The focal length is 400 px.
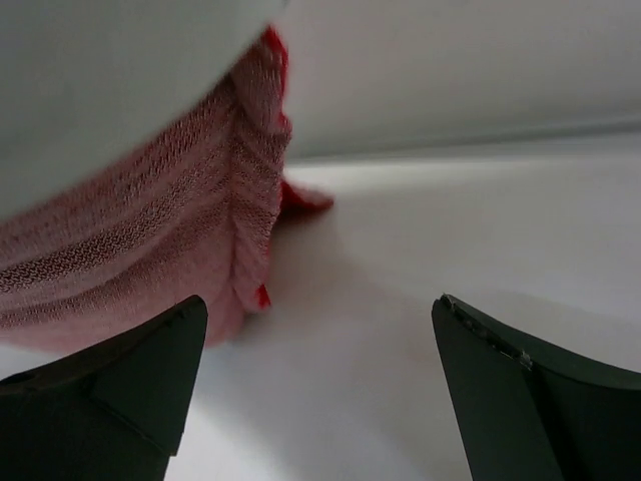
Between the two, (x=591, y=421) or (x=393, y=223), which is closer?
(x=591, y=421)

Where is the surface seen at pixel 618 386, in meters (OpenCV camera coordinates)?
(0.047, 0.023, 0.063)

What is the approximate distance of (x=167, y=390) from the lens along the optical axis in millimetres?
110

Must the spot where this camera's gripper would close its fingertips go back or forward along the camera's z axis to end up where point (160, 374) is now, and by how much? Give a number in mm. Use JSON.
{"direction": "back", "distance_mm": 43}

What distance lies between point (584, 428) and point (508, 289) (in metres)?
0.16

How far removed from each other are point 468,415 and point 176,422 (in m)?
0.09

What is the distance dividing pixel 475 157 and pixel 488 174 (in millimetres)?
30

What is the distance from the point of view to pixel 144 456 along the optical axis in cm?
9.6

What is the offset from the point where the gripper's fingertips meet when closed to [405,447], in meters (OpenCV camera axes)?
(0.040, 0.075, 0.040)

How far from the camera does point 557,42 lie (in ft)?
0.84

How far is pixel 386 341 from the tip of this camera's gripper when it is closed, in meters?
0.10

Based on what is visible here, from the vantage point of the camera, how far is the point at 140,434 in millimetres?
95

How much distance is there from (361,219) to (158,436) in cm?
26.5

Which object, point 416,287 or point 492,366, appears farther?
point 416,287

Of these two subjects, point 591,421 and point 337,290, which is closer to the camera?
point 591,421

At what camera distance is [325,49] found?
40.3 centimetres

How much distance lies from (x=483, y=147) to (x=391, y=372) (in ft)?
0.65

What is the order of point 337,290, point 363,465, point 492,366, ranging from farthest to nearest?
point 337,290 → point 363,465 → point 492,366

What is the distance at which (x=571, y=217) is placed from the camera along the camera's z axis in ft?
0.71

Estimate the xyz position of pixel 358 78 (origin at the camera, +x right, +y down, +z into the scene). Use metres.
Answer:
(0.034, -0.170, 0.405)

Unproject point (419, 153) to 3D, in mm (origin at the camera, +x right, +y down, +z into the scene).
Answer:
(88, -84, 370)

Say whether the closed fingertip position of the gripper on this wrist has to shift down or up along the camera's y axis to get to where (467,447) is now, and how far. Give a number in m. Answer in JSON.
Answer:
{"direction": "down", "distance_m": 0.038}

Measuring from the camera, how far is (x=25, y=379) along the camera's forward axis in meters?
0.07

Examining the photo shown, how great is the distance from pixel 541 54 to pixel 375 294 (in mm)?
202

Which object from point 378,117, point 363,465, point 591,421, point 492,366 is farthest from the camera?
point 378,117

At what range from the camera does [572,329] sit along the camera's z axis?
177 mm

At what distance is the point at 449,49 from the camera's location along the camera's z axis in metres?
0.31
